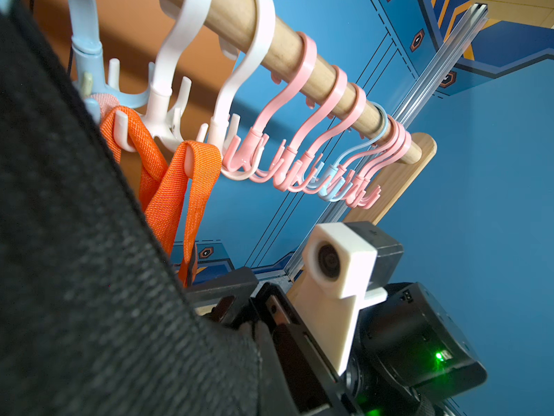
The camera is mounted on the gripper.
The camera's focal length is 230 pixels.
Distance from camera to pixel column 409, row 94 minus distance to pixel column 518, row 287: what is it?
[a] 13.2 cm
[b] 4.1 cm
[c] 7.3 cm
[a] 13.2 cm
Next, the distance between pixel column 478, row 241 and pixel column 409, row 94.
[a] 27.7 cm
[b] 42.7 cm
[b] 42.7 cm
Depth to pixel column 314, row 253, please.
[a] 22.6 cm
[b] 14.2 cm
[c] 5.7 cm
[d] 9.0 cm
[b] 14.2 cm
